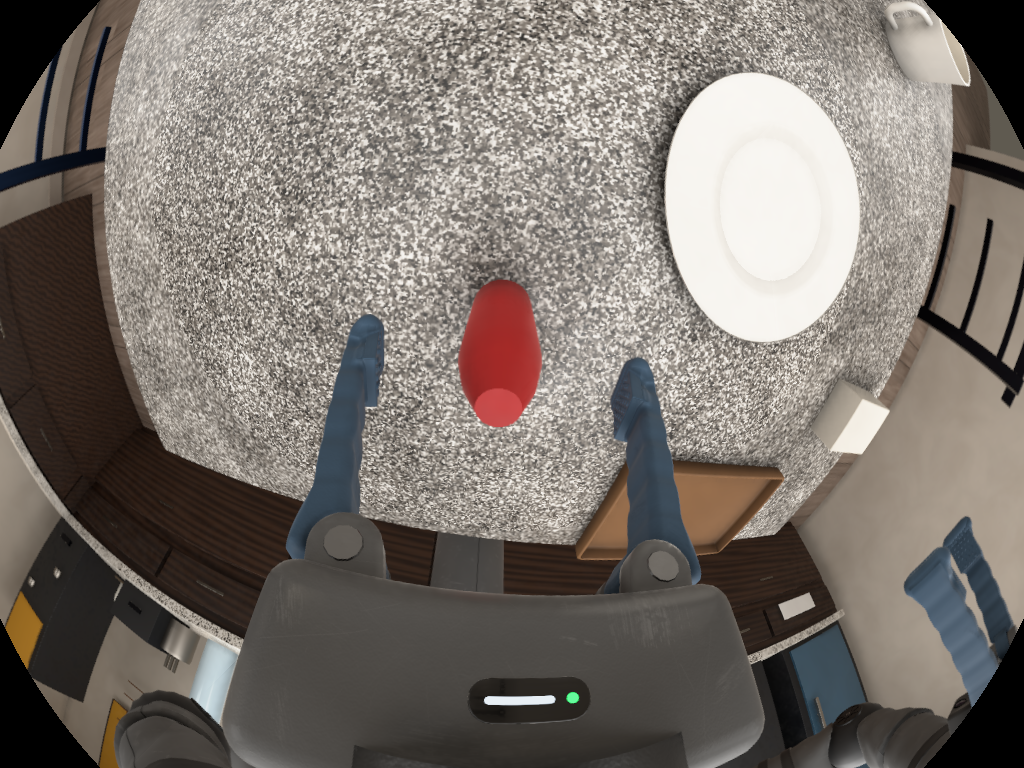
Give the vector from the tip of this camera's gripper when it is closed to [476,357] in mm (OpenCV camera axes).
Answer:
(-11, 1, -26)

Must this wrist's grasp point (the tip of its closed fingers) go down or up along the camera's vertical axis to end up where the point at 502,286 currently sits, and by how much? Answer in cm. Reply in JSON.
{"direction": "up", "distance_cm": 5.4}

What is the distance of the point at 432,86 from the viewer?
0.535 ft

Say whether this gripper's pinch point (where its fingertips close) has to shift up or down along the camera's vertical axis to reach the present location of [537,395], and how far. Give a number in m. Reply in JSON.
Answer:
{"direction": "down", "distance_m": 0.022}

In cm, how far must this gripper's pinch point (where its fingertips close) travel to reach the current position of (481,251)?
9.9

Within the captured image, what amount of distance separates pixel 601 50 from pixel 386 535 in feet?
5.358

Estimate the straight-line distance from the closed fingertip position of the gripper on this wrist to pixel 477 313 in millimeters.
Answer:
34

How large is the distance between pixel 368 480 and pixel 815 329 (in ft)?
1.724

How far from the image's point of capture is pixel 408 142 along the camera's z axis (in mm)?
185

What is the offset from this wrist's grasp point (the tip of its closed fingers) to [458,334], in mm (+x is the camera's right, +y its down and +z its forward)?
(-38, -27, 87)

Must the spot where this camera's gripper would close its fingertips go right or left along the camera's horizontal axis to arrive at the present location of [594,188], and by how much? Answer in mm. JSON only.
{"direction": "right", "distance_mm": 62}

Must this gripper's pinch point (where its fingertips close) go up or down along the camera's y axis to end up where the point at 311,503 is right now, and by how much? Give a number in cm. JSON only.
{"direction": "down", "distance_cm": 4.2}

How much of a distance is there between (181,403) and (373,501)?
0.996 feet

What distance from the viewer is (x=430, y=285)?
0.242 m

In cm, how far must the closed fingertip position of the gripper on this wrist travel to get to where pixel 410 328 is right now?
11.7

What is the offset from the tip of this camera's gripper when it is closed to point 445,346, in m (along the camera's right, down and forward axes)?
(-0.049, -0.018, 0.092)

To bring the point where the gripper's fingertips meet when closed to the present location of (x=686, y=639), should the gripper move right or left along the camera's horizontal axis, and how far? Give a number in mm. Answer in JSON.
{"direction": "right", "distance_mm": 37}

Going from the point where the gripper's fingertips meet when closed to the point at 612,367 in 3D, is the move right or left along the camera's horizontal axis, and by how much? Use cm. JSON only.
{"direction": "right", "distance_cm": 9.0}

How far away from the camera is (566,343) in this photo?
269 mm

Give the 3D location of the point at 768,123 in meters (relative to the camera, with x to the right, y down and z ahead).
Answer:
(0.197, -0.200, 0.151)
